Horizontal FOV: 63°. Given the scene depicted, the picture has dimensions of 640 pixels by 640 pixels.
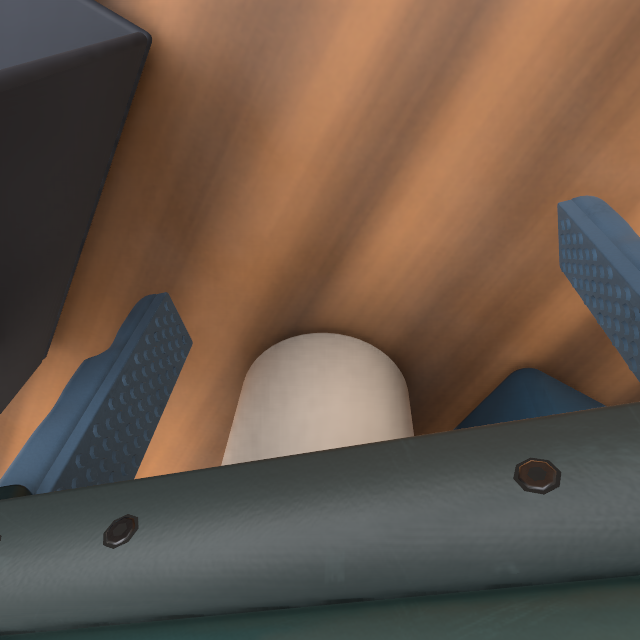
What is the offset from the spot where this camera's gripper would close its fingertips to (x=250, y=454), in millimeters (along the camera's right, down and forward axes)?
(-31, 51, 3)

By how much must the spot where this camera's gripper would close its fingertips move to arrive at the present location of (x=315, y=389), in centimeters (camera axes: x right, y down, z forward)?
(-1.2, 3.4, 1.8)

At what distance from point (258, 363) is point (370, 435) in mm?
59

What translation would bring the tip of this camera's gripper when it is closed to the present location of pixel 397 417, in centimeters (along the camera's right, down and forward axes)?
(1.5, 4.4, 2.3)

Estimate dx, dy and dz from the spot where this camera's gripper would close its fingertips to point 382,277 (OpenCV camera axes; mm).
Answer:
(12, -3, 34)

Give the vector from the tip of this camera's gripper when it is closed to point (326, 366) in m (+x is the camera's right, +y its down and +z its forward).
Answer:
(-0.008, 0.028, 0.027)

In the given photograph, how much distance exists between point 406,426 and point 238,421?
0.187 feet

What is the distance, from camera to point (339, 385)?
0.172 metres

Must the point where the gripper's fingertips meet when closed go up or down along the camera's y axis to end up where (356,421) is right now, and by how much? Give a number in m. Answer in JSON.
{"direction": "down", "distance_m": 0.043}

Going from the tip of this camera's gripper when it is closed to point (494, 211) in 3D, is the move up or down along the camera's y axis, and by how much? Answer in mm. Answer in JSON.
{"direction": "up", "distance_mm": 24}

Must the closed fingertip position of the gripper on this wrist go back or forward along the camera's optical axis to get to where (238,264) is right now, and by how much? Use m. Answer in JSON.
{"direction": "forward", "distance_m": 0.035}

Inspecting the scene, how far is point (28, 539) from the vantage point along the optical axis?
69 mm

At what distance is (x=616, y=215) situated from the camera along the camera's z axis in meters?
0.122

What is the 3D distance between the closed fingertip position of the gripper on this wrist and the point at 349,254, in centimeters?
3.2

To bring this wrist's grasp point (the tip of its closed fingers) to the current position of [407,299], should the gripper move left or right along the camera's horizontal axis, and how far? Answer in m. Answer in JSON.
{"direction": "right", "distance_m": 0.021}

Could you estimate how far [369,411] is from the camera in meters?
0.166

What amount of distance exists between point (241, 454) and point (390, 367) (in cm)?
6.7

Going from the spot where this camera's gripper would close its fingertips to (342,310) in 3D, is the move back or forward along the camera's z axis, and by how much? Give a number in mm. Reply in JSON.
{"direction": "forward", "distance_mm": 43}

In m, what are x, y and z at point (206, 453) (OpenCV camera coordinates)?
(-0.052, 0.062, 0.242)

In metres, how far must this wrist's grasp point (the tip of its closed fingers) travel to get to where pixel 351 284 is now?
0.037
